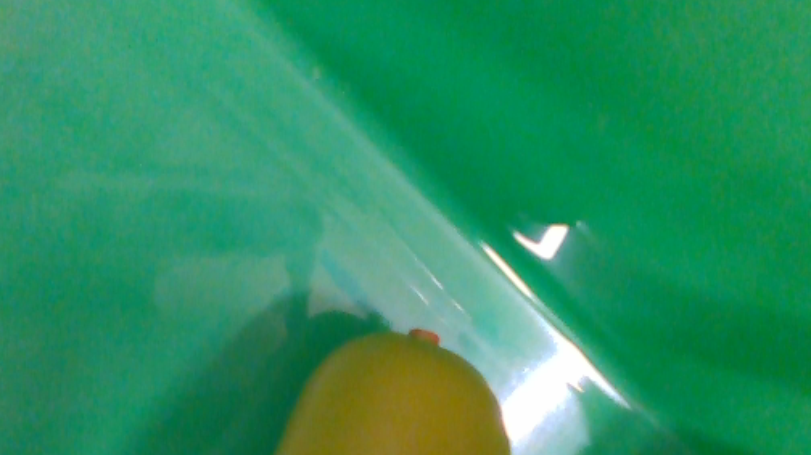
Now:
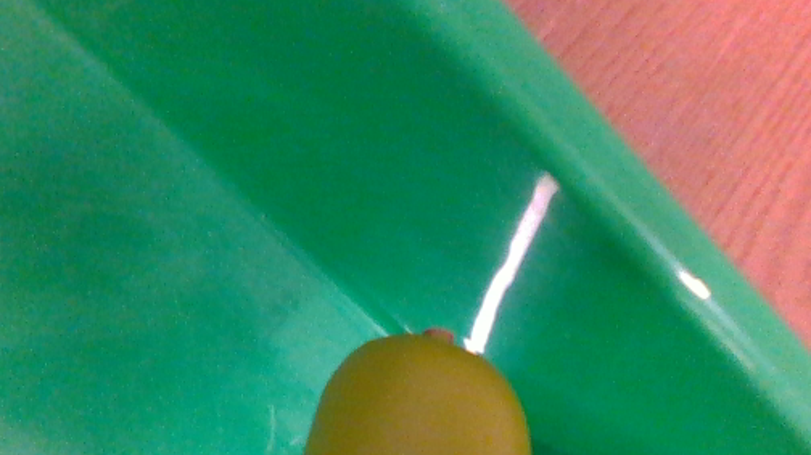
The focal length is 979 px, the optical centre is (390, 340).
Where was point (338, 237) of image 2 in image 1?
[462, 96]
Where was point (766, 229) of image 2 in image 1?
out of view
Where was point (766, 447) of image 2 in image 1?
out of view
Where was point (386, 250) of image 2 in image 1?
[567, 105]
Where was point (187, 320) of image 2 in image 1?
[192, 254]
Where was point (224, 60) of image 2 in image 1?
out of view
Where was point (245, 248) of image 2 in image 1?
[289, 133]
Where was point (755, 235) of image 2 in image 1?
out of view
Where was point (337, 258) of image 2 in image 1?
[448, 145]
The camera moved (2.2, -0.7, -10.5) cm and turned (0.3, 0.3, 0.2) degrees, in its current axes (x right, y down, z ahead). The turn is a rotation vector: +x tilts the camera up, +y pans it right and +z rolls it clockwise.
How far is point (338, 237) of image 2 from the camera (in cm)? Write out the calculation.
Same point in image 1: (462, 96)
Lens distortion: small
Corrected for the turn = (462, 96) rotated by (-0.3, -0.3, -0.2) degrees = (456, 101)
Disparity in y = 101 - 237 = -136 px
Pixels from centre = 101 - 340 = -239 px
Depth = (focal length * move down - pixels from centre * move ahead) / disparity = (979 * (-0.7) - (-239) * (-10.5)) / (-136) = (-685.3 - 2509.5) / (-136) = -3194.8 / (-136) = 23.5 cm
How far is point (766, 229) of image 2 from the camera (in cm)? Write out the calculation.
Same point in image 1: out of view, so can't triangulate
Depth by eye ~ 31.4 cm
